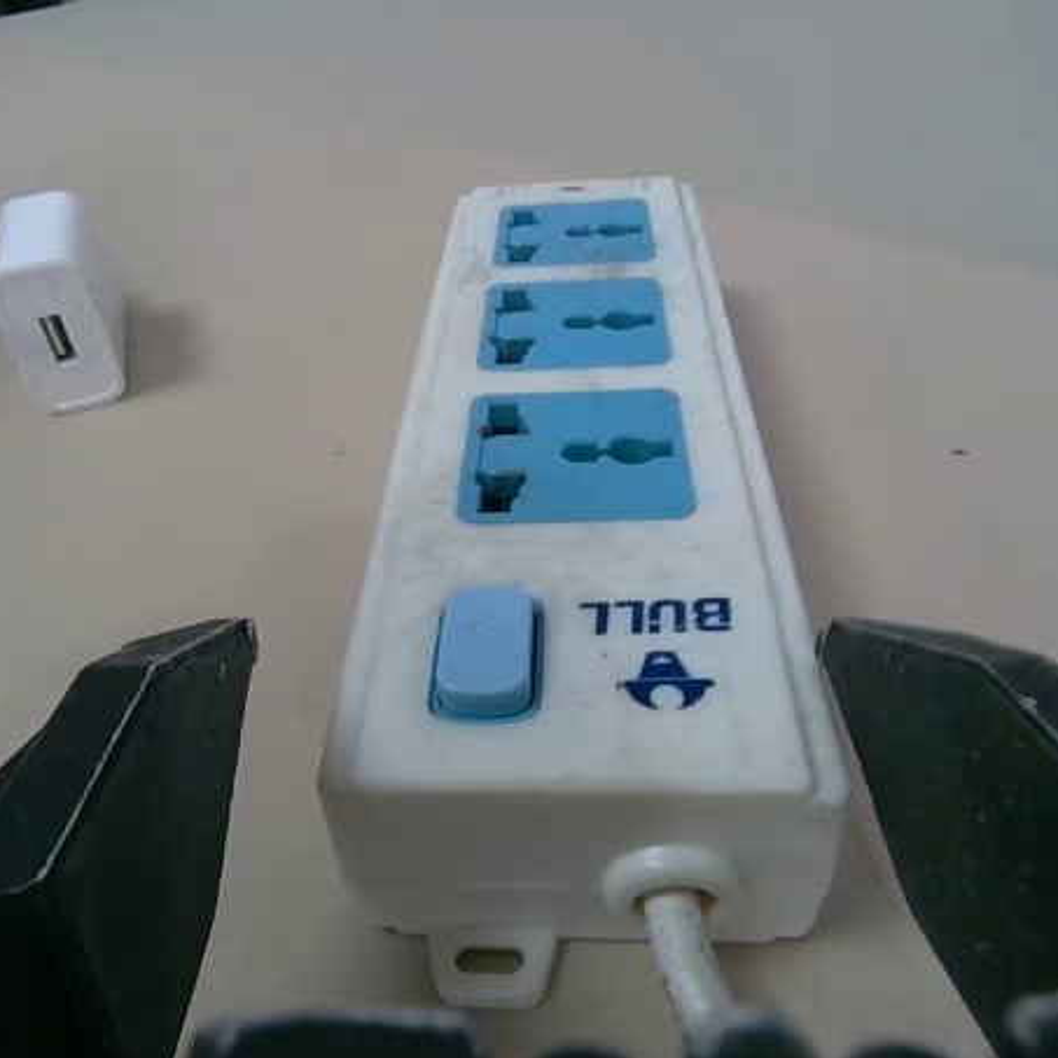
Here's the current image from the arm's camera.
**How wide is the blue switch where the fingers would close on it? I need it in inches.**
0.5 inches

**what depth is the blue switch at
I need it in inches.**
4.2 inches

